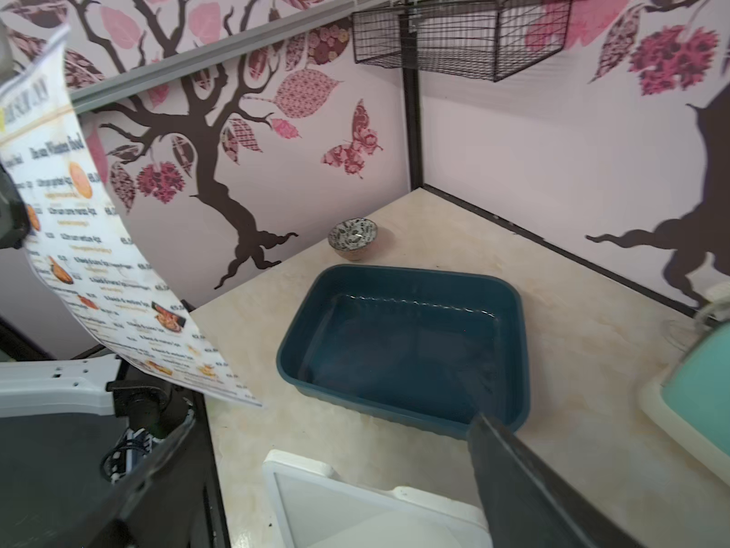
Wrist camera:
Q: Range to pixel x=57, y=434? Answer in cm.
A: About 51.7cm from the camera.
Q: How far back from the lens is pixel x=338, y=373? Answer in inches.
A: Pixel x=338, y=373 sits about 20.5in away.
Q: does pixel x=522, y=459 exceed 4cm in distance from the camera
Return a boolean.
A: true
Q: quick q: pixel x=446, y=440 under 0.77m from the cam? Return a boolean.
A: true
